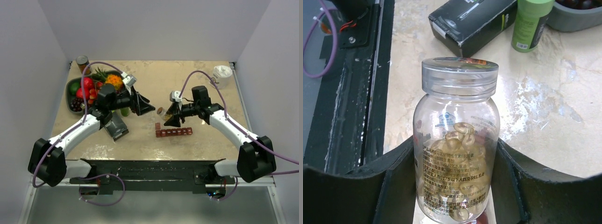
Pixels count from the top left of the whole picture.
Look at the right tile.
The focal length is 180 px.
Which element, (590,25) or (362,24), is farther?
(362,24)

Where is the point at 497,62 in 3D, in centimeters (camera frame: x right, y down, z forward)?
(7.9, -10.1, 35.1)

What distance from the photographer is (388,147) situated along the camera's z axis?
325 millimetres

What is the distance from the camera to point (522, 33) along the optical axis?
307mm

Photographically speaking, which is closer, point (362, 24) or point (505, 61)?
point (505, 61)

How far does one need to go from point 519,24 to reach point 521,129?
172 mm

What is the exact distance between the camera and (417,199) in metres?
0.115

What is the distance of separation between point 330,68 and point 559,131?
0.466 metres

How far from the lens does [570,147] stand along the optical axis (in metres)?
0.281

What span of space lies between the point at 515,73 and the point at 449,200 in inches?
11.40

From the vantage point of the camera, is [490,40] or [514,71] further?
[490,40]

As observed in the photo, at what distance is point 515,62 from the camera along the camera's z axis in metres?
0.344

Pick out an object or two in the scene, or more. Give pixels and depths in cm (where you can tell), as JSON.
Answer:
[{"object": "pills", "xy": [459, 149], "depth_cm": 9.0}, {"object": "clear pill bottle", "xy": [457, 140]}]

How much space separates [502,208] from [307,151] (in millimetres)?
385

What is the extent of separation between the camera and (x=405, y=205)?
0.091 m

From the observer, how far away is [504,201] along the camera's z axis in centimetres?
9.3

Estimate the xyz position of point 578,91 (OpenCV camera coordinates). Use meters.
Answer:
(0.207, -0.039, 0.308)

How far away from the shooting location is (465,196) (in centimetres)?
10.0
